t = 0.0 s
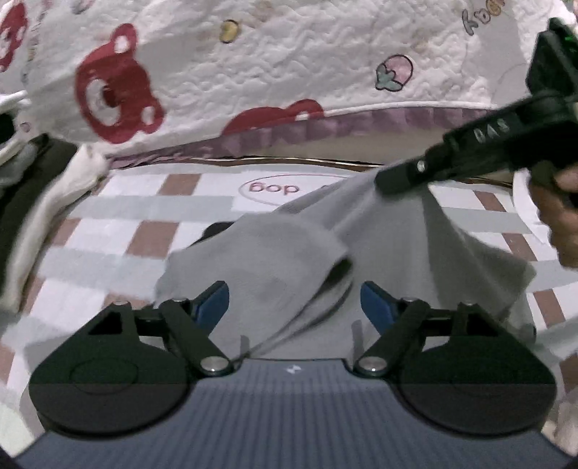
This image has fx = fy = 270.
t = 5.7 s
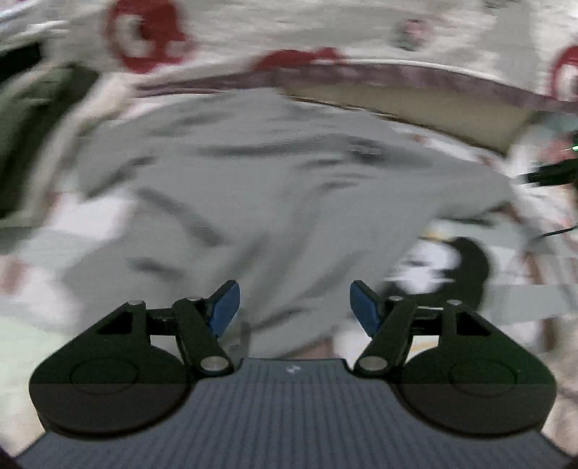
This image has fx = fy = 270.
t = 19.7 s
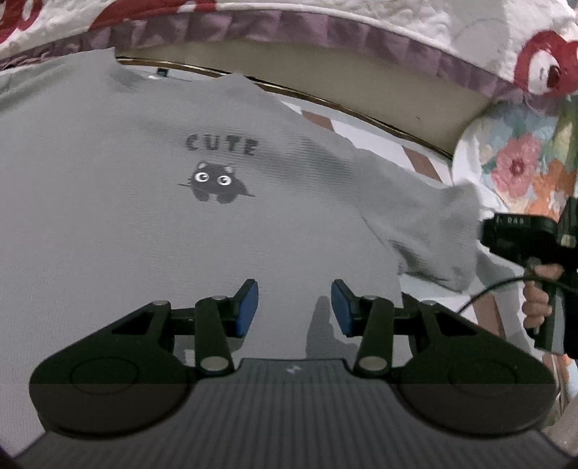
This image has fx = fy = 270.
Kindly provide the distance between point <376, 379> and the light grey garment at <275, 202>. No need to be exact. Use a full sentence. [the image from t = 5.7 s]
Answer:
Going straight from point <376, 379> to the light grey garment at <275, 202> covers 29 centimeters.
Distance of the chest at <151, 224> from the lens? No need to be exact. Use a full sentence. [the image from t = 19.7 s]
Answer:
The range from the camera to the chest at <151, 224> is 17 centimeters.
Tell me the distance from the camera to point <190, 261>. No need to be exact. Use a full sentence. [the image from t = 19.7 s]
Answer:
The estimated depth of point <190, 261> from the camera is 16 centimeters.
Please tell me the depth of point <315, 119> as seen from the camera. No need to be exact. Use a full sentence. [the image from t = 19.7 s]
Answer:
Point <315, 119> is at a depth of 33 centimeters.
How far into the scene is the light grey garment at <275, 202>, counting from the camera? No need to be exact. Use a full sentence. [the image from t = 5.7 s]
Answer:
The camera sees the light grey garment at <275, 202> at a depth of 33 centimeters.
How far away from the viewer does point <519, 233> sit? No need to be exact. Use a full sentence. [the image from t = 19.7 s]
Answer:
The depth at point <519, 233> is 21 centimeters.
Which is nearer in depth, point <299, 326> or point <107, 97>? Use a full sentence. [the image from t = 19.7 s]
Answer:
Looking at point <299, 326> and point <107, 97>, what sits nearer the lens is point <299, 326>.
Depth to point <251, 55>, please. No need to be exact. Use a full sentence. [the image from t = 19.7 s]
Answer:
The depth of point <251, 55> is 32 centimeters.
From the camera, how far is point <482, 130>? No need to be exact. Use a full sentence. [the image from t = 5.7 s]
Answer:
The depth of point <482, 130> is 48 centimeters.
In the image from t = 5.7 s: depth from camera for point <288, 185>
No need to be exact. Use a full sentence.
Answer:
Point <288, 185> sits 36 centimeters from the camera.
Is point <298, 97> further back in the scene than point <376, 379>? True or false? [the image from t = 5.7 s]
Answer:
True
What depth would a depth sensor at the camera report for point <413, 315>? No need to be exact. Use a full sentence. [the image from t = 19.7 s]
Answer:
The depth of point <413, 315> is 9 centimeters.
